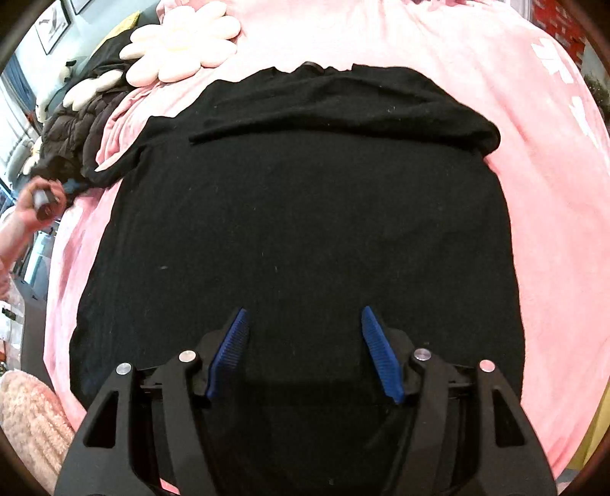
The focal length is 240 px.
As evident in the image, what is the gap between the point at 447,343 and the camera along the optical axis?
0.10 metres

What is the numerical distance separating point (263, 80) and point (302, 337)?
33.6cm

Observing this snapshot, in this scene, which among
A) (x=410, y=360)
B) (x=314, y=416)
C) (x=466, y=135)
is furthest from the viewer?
(x=466, y=135)

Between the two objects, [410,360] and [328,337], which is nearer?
[410,360]

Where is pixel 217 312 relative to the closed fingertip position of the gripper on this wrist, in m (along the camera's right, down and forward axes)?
(-0.053, 0.002, 0.001)

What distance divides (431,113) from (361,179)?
11.1 cm

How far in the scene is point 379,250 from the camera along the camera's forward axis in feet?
0.42

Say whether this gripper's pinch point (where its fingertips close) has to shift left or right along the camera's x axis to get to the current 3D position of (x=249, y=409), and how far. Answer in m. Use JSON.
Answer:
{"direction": "left", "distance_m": 0.031}

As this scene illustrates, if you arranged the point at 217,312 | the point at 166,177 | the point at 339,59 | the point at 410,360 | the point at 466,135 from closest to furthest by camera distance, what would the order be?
the point at 410,360, the point at 217,312, the point at 466,135, the point at 166,177, the point at 339,59

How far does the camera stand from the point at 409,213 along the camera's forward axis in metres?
0.14

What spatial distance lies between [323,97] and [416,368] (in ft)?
0.78

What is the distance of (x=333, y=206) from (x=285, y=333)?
0.264 ft

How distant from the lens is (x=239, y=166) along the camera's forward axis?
17.6cm

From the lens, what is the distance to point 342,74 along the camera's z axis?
0.734 feet

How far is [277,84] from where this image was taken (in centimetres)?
24.9

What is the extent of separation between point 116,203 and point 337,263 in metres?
0.26

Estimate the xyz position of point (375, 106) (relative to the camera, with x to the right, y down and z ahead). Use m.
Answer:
(0.065, -0.131, 0.181)

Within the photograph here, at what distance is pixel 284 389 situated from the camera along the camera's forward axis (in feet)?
0.34

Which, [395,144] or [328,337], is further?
[395,144]

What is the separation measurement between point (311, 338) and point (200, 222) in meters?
0.11

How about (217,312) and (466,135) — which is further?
(466,135)

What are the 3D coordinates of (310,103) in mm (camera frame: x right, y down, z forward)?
(6, -143, 201)

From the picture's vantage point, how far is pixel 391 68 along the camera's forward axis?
231 mm

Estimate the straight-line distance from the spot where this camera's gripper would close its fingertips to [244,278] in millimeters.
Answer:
42

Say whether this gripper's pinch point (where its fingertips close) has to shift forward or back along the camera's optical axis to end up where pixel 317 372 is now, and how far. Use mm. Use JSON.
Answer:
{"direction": "back", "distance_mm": 23}

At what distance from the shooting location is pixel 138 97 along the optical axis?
52.6cm

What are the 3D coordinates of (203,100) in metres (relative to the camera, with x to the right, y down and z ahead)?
(-0.148, -0.216, 0.270)
